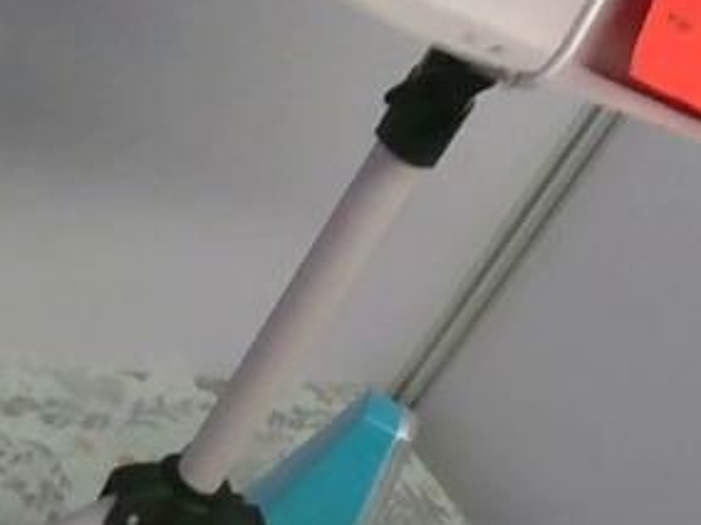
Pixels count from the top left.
### Estimate the camera's range to pixel (191, 134). No need to be exact. Spell it out.
eighty-one centimetres

### Estimate the camera's range to pixel (293, 204). No need to be exact. Spell it out.
ninety-one centimetres

### Estimate the camera's range to pixel (390, 199). No need to be exact. Spell it out.
thirty-seven centimetres

### Estimate the camera's range to pixel (273, 78). No need to be exact. Spell it out.
eighty-one centimetres

### Estimate the camera's range to pixel (78, 286). No need to be exact. Spell it out.
eighty-four centimetres

### Estimate the camera's range to pixel (169, 424). No need to be exact. Spell it out.
ninety centimetres

### Using depth, how far is pixel (78, 286) from pixel (293, 204)? No need to be exact. Spell it out.
nineteen centimetres

